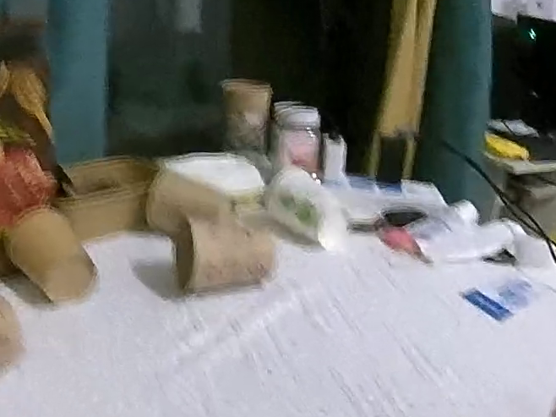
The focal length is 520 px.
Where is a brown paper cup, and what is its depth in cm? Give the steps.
Position in the image: (44, 245)
Endpoints: (30, 278), (76, 236)
Size in the image = sqrt((76 - 30)**2 + (278 - 236)**2) = 62 px
True size ~ 5.9 cm
Depth = focal length * true size / size in the image = 520 * 5.9 / 62 = 49.5 cm
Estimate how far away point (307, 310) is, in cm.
47.1
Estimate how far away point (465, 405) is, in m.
0.35
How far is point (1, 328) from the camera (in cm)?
36.2
